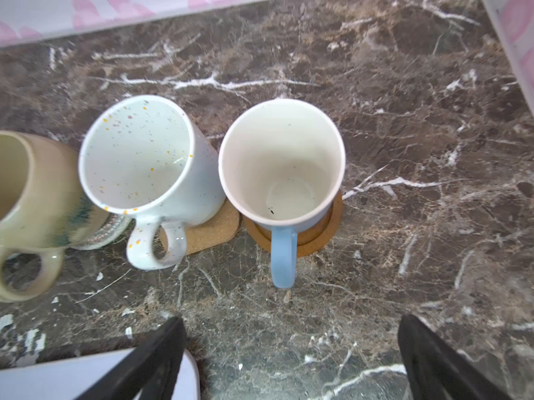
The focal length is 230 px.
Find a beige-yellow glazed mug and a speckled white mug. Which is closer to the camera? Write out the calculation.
Beige-yellow glazed mug: pixel (36, 214), depth: about 18.0 cm
Speckled white mug: pixel (149, 177), depth: about 23.9 cm
Depths: 18.0 < 23.9
Answer: beige-yellow glazed mug
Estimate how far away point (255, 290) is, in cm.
23.4
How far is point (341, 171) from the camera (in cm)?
14.1
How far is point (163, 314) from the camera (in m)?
0.23
